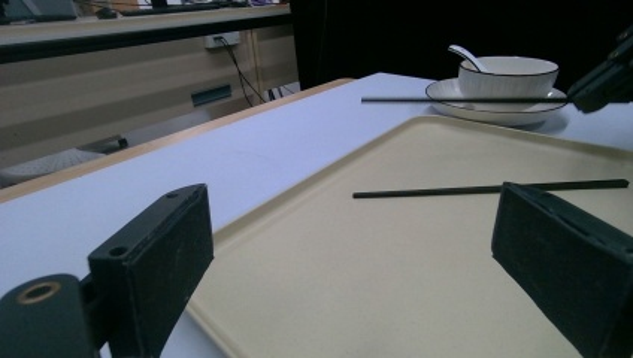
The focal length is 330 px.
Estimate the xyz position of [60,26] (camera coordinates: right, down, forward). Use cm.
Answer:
(-75.8, -45.4, 95.1)

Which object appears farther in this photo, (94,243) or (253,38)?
(253,38)

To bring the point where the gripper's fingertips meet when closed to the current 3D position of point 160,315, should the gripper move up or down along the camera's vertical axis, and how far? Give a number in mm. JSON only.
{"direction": "down", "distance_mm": 21}

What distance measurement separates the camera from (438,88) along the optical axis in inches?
19.77

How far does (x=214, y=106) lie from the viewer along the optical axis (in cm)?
153.7

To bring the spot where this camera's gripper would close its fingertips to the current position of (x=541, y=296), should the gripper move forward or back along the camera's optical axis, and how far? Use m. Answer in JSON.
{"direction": "back", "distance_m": 0.033}

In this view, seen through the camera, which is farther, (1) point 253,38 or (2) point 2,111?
(1) point 253,38

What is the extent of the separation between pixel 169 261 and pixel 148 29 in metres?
1.207

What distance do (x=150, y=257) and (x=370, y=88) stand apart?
597mm

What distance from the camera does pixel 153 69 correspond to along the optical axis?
51.34 inches

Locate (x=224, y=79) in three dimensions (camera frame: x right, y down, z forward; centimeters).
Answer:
(-43.3, -46.8, 152.1)

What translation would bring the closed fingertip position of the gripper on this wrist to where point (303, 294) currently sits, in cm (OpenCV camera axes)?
(-1.8, 6.5, 9.1)

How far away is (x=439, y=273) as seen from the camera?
21.2cm

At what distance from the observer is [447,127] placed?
422mm

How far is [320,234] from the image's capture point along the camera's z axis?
25.4 centimetres

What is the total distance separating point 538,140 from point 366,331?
31.3 centimetres

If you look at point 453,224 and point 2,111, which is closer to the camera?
point 453,224

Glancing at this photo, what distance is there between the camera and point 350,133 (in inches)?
17.02

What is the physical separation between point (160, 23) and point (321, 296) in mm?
1193

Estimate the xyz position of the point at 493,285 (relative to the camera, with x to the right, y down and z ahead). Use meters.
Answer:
(0.110, 0.066, 0.201)

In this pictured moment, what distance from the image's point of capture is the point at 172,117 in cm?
142.9

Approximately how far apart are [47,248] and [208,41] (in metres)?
1.325

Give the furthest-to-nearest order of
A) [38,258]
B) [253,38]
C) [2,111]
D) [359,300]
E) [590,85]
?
[253,38]
[2,111]
[590,85]
[38,258]
[359,300]

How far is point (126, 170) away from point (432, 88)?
435 millimetres

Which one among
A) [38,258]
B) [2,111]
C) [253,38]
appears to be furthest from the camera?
[253,38]

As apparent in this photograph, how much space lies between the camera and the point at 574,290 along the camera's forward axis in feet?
0.230

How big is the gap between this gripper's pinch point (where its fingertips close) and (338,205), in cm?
17.5
